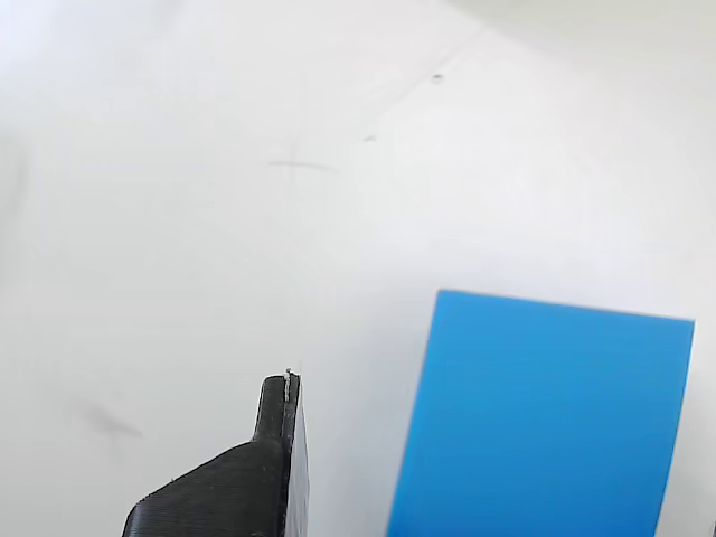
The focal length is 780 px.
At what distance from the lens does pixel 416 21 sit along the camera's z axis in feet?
0.737

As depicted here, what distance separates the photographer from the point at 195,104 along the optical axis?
9.38 inches

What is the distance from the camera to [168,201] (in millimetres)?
230

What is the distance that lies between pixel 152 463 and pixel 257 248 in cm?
7.0

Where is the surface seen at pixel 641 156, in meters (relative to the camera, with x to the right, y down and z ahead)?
(0.071, -0.031, 0.195)

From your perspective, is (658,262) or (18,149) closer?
(658,262)

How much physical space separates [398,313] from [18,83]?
0.182 metres

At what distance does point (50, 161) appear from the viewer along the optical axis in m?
0.248

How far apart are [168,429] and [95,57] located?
140mm

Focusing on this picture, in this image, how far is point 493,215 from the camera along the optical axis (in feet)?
0.663

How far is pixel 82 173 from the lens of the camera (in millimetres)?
242

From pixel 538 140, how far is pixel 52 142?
0.550ft

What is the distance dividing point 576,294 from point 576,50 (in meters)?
0.073

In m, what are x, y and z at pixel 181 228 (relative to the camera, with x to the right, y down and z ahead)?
(-0.059, -0.013, 0.226)

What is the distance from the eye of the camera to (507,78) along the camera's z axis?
0.212m

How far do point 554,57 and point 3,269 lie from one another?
0.195 m

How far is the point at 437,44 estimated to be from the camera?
22.1 cm

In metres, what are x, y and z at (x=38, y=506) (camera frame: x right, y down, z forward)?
(-0.109, 0.075, 0.213)

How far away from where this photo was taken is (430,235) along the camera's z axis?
205 mm
